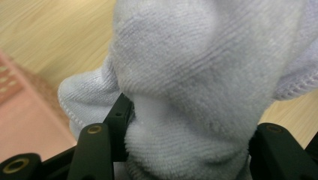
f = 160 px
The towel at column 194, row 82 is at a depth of 2.3 in.
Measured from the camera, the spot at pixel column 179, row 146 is 2.6 in away.
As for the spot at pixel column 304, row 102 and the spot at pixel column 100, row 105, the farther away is the spot at pixel column 304, row 102.
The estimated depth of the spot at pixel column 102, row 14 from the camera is 11.8 in.
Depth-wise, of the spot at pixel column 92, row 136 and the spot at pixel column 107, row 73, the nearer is the spot at pixel column 92, row 136.
